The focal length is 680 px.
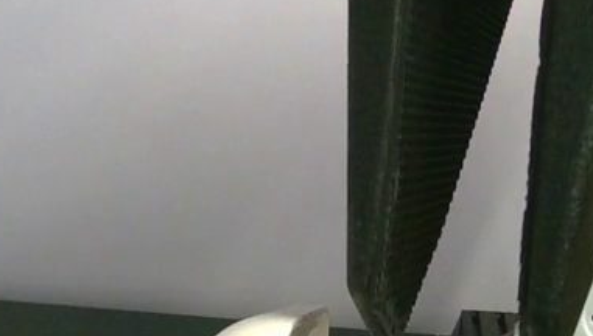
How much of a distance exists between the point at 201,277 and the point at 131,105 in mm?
216

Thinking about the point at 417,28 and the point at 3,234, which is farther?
the point at 3,234

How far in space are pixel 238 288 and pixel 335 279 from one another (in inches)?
4.57

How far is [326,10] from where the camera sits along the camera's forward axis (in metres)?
0.705

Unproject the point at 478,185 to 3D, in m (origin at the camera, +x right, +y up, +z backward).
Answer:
(0.203, -0.020, -0.735)

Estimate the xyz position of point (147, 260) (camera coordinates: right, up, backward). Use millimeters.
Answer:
(-174, -110, -824)

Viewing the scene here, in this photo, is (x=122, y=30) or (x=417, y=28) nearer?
(x=417, y=28)

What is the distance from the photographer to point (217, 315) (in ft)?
2.709

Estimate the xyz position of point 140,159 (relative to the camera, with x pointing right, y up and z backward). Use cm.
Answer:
(-17.4, 1.0, -79.2)

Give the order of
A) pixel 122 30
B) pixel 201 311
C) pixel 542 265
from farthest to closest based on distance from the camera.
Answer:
1. pixel 201 311
2. pixel 122 30
3. pixel 542 265

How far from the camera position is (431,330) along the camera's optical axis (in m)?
0.798

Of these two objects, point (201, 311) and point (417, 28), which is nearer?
point (417, 28)

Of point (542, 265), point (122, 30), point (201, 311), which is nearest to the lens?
point (542, 265)

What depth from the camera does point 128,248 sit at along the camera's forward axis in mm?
825

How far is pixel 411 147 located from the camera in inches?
3.14

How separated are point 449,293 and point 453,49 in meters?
0.730

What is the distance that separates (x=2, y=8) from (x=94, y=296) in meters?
0.347

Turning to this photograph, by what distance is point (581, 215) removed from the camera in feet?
0.229

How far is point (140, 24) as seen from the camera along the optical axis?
0.747 m

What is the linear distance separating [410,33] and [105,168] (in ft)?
2.508

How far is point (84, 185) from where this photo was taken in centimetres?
81.4

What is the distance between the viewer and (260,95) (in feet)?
2.442

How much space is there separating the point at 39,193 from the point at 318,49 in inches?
14.74
